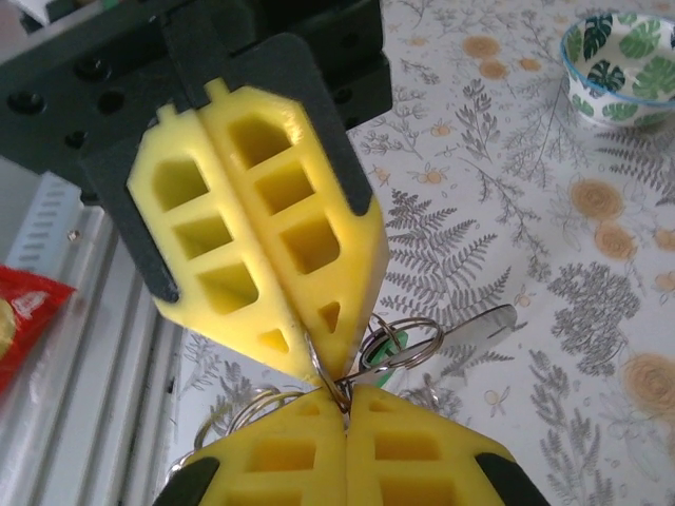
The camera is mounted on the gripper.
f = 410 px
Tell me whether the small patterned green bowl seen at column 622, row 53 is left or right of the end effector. right
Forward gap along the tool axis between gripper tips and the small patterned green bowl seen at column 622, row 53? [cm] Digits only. 35.0
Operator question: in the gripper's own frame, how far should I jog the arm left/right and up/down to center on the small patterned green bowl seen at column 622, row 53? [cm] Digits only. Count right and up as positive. (26.4, 8.0)
